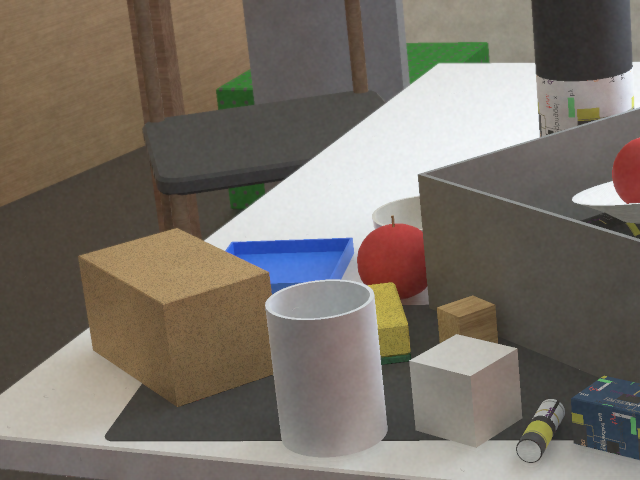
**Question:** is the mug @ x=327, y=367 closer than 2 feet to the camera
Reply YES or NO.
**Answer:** NO.

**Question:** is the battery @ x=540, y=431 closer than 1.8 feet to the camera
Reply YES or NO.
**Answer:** NO.

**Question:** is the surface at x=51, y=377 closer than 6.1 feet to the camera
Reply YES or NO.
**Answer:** YES.

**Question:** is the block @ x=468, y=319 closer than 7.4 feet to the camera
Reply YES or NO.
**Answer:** YES.

